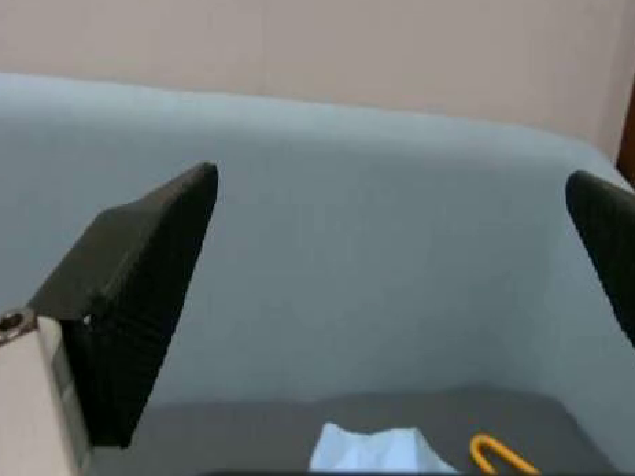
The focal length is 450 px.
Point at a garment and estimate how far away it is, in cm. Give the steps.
Pixel: (377, 450)
Endpoints: (314, 447), (434, 449)
Span in the image = sqrt((434 - 314)^2 + (449 - 447)^2) = 120 px
Real span: about 16.4 cm
Distance = focal length * real span / span in the image = 450 * 16.4 / 120 = 61.5 cm
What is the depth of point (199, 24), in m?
0.755
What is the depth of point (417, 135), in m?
0.773
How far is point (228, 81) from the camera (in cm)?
78.5
